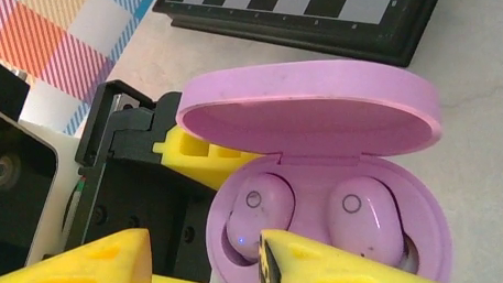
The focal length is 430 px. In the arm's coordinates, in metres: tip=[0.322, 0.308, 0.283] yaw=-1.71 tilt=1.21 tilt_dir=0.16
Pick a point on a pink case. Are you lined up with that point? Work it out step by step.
Pink case: at (313, 111)
Where the gripper would land, going straight down: (257, 271)
Gap right in the image ≈ 0.029 m
Gap up in the image ≈ 0.026 m
Image right, in the arm's axes = (cos(yaw), sin(yaw)) = (cos(-1.71), sin(-1.71)) = (-0.139, -0.990)
Image up, in the arm's axes = (-sin(yaw), cos(yaw)) = (0.990, -0.139)
Move = gap right × image right + gap up × image up = 0.029 × (-0.139, -0.990) + 0.026 × (0.990, -0.139) = (0.022, -0.032) m
Goal = tip + move = (0.322, 0.308) + (0.022, -0.032) = (0.344, 0.276) m
Distance to move = √(0.022² + (-0.032)²) = 0.039 m
Lined up (within 0.02 m)? 0.039 ≥ 0.02, so no
